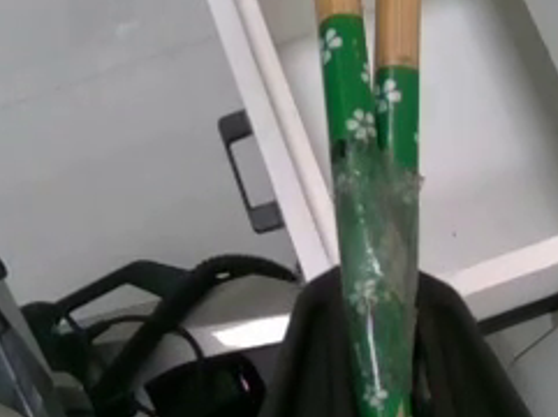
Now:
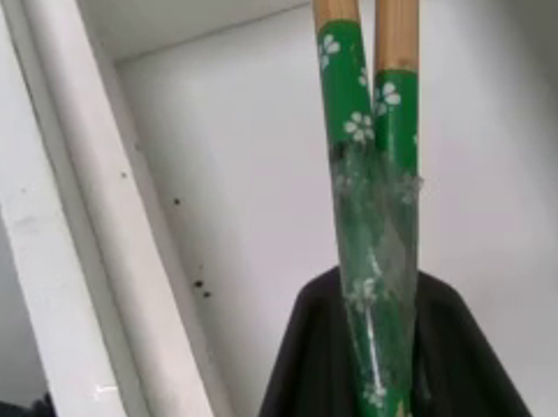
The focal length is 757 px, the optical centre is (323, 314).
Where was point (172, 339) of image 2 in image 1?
[320, 192]
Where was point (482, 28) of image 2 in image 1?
[485, 35]
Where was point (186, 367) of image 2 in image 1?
[326, 204]
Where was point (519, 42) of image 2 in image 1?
[506, 43]
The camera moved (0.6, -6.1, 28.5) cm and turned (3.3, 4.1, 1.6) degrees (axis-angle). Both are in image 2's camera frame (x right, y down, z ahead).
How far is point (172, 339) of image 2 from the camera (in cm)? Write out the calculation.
In image 1: (320, 192)
Lens distortion: small
Corrected for the turn = (320, 192) rotated by (-3.3, -4.1, -1.6) degrees = (263, 237)
Parallax in y = 237 - 339 = -102 px
Pixels from centre = 237 - 314 = -77 px
Depth = (focal length * move down - pixels from centre * move ahead) / parallax = (757 * (-6.1) - (-77) * 28.5) / (-102) = (-4617.7 - (-2194.5)) / (-102) = -2423.2 / (-102) = 23.8 cm
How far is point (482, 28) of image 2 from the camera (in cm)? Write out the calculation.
In image 1: (485, 35)
Lens distortion: small
Corrected for the turn = (485, 35) rotated by (-3.3, -4.1, -1.6) degrees = (420, 83)
Parallax in x = 420 - 482 = -62 px
Pixels from centre = 420 - 323 = 97 px
Depth = (focal length * move right - pixels from centre * move ahead) / parallax = (757 * 0.6 - 97 * 28.5) / (-62) = (454.2 - 2764.5) / (-62) = -2310.3 / (-62) = 37.3 cm
